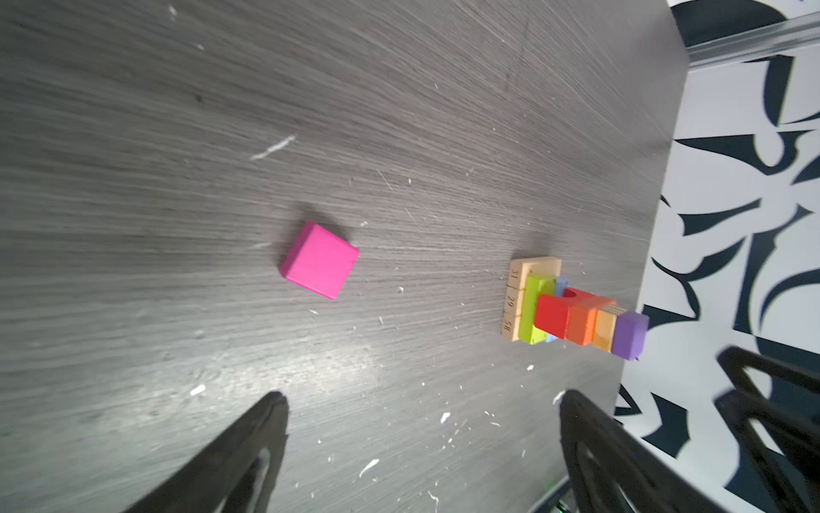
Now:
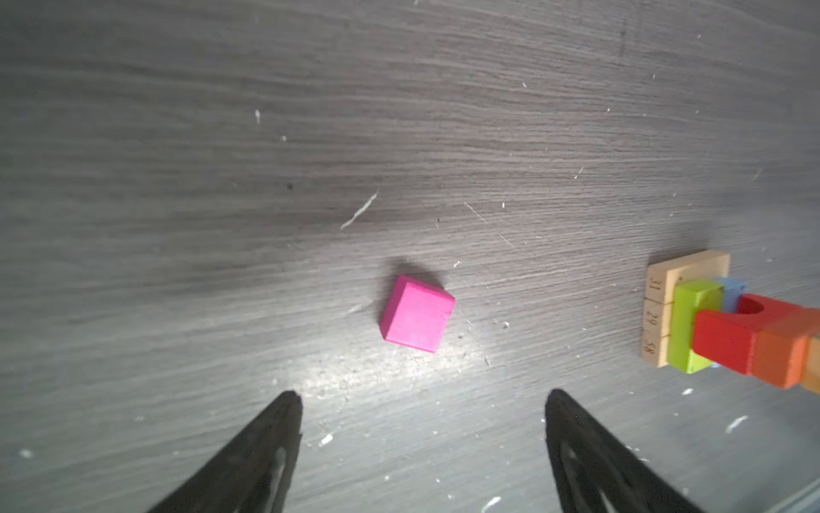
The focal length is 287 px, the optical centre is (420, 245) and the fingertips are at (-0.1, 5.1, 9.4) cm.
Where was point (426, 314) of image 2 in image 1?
[330, 260]
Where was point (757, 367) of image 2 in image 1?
[570, 332]
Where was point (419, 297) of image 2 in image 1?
[325, 242]
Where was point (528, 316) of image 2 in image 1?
[420, 285]
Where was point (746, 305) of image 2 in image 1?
[567, 293]
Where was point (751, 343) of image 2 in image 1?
[567, 314]
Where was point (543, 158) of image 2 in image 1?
[444, 151]
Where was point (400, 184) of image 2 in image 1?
[319, 134]
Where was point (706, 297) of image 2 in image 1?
[545, 285]
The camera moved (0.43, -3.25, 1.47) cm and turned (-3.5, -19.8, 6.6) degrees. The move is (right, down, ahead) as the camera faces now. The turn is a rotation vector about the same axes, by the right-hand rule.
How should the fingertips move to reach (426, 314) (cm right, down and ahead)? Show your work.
In image 1: (330, 260)
Lens distortion: small
With the camera's turn undone = (330, 260) rotated by (3.5, 19.8, -6.6) degrees = (433, 246)
Parallax in y = 246 - 314 = -68 px
Pixels from centre = 246 - 245 = 1 px
Depth = (focal length × move down - pixels from centre × move ahead) / parallax = (287 × (-3.25) - 1 × 1.47) / (-68) = (-932.75 - 1.47) / (-68) = -934.22 / (-68) = 13.7 cm
Right of the camera ≈ 0.3 cm
Down from the camera ≈ 3.1 cm
From the fingertips = (right, down, depth) - fingertips = (0.3, 3.1, 13.7) - (-0.1, 5.1, 9.4) = (0.4, -2.0, 4.3) cm
If I closed now, would that point be between the fingertips? no
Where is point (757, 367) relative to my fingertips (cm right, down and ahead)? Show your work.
In image 1: (570, 332)
Lens distortion: small
With the camera's turn undone = (570, 332) rotated by (3.5, 19.8, -6.6) degrees = (739, 307)
Parallax in y = 307 - 367 = -60 px
Pixels from centre = 307 - 245 = 62 px
Depth = (focal length × move down - pixels from centre × move ahead) / parallax = (287 × (-3.25) - 62 × 1.47) / (-60) = (-932.75 - 91.14) / (-60) = -1023.89 / (-60) = 17.1 cm
Right of the camera ≈ 20.1 cm
Down from the camera ≈ 6.8 cm
From the fingertips = (right, down, depth) - fingertips = (20.1, 6.8, 17.1) - (-0.1, 5.1, 9.4) = (20.2, 1.7, 7.7) cm
If I closed now, would that point be between the fingertips? no
